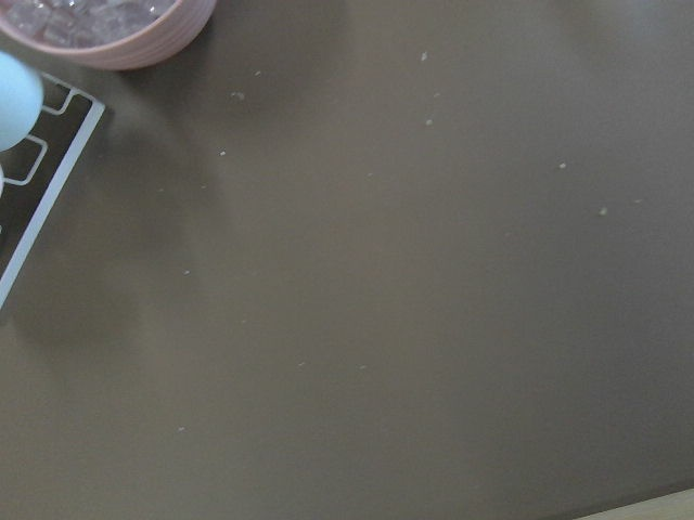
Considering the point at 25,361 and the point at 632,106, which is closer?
the point at 632,106

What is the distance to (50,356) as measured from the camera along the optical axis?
17.43 inches

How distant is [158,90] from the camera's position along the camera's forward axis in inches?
17.99

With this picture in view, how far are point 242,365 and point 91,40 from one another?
0.972ft

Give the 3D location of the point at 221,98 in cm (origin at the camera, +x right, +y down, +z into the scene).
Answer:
(-11.2, -14.7, 45.0)

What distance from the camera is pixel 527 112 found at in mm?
420

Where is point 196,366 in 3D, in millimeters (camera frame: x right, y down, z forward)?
(-128, 88, 428)

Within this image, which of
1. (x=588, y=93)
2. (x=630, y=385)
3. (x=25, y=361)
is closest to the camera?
(x=630, y=385)

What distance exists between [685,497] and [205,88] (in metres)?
0.508

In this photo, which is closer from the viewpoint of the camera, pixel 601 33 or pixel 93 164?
pixel 601 33

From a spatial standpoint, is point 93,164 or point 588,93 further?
point 93,164

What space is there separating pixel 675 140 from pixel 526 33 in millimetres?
150

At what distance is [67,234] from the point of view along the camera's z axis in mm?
452

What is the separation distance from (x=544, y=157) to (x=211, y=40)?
310 millimetres

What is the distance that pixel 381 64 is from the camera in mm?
438

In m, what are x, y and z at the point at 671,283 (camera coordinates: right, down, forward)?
(0.255, 0.016, 0.395)

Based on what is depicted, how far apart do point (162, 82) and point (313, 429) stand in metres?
0.334

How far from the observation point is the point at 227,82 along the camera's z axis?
0.451 metres

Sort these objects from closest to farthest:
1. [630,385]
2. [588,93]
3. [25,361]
[630,385] → [588,93] → [25,361]

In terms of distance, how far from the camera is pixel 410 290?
0.416 m

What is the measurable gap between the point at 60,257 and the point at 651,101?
523 mm

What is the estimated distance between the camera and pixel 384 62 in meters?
0.438

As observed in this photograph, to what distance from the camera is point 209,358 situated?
1.403 ft
